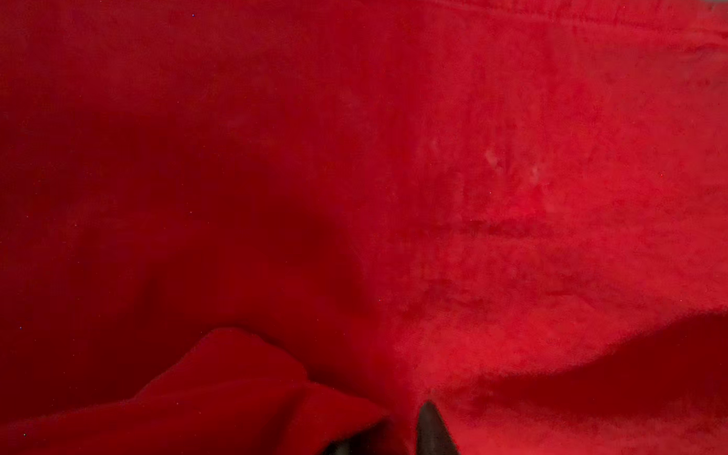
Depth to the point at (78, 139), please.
14.4 centimetres
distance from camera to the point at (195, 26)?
14.1 centimetres
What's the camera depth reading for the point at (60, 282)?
14.3 centimetres
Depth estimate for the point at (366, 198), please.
14.4 centimetres
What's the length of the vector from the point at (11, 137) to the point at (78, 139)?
2.4 centimetres
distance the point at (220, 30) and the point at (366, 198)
8.4 centimetres
